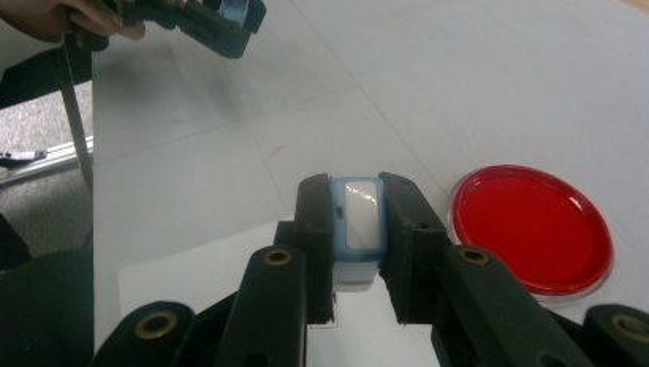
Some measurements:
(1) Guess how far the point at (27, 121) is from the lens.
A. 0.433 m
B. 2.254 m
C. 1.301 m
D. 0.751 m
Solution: C.
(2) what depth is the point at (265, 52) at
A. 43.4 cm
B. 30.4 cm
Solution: B.
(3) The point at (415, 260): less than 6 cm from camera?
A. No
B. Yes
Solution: A.
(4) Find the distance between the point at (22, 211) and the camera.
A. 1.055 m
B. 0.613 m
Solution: A.
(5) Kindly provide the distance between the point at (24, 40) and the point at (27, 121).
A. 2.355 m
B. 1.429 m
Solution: B.
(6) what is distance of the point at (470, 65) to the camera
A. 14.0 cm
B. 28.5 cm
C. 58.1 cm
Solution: B.
